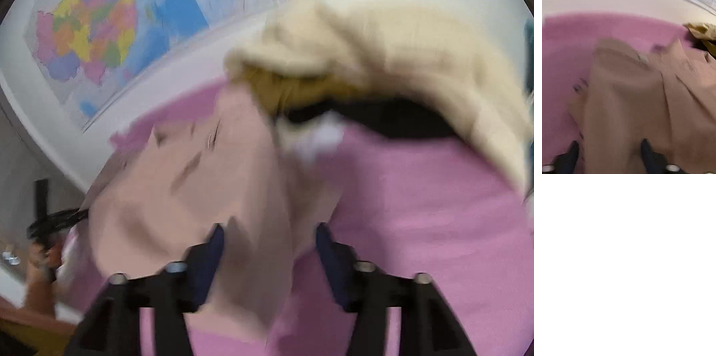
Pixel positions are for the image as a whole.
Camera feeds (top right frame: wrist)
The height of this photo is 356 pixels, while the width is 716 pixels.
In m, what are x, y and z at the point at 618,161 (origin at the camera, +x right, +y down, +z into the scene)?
(-0.007, 0.060, 0.097)

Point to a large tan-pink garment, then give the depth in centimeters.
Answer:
[652,100], 14.3 centimeters

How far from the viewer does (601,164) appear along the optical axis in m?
0.092

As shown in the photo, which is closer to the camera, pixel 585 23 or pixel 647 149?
pixel 647 149

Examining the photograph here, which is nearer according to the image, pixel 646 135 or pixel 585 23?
pixel 646 135

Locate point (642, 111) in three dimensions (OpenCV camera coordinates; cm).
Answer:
(1.4, 2.5, 13.6)

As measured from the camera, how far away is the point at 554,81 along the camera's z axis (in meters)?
0.173

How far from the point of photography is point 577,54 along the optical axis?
0.227m

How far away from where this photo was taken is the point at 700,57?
298mm

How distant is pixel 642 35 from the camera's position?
1.140 feet

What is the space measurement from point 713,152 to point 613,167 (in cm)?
10.8

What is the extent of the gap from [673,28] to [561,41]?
0.305m

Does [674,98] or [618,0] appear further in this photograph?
[618,0]

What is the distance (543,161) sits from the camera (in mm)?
100

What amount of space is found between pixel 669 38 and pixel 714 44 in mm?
152

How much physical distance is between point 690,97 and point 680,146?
2.43 inches

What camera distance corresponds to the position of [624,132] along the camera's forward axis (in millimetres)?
118

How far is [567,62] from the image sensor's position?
20.6 cm
